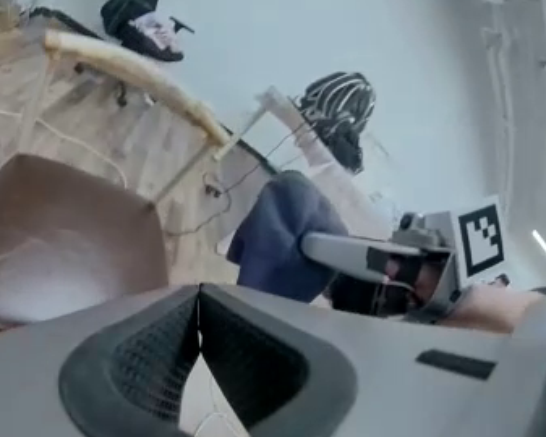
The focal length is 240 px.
the spot at pixel (282, 316) depth from viewpoint: 3 inches.
the spot at pixel (135, 15) distance from lens: 42 inches.
camera depth of the spot at pixel (166, 57): 50 inches.
the spot at pixel (352, 131) distance from viewpoint: 44 inches.
the spot at pixel (224, 141) observed depth: 18 inches.
camera depth of the spot at pixel (36, 63): 31 inches.
depth to the spot at pixel (153, 42): 45 inches.
the spot at pixel (166, 57) / the spot at pixel (224, 141) distance: 52 inches.
